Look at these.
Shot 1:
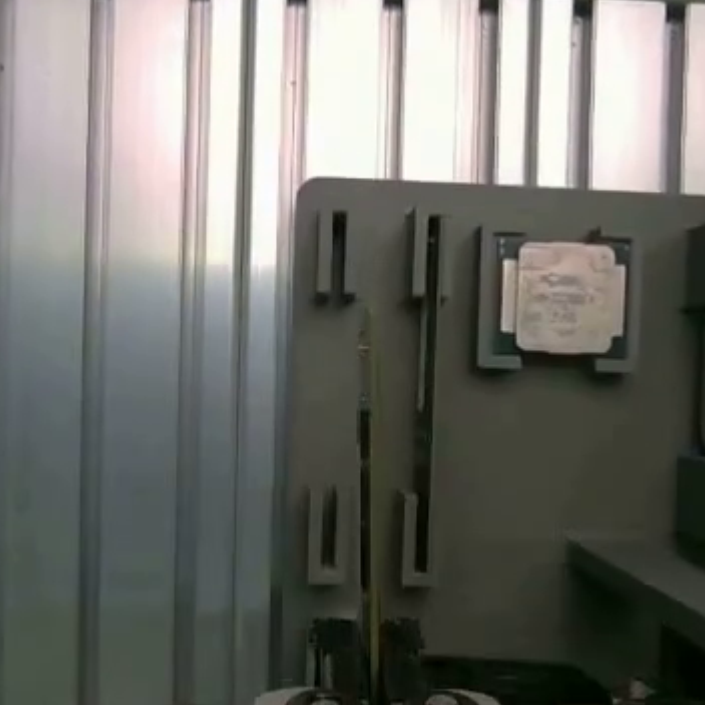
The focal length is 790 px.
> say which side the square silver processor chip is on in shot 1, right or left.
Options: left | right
right
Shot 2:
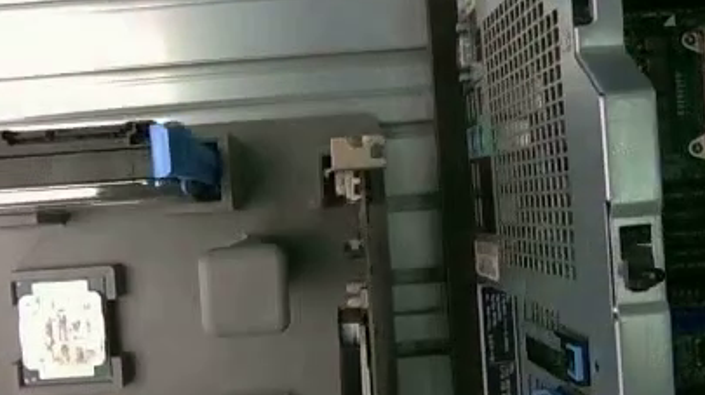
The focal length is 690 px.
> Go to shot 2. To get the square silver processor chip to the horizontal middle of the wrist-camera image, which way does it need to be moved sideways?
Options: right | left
right
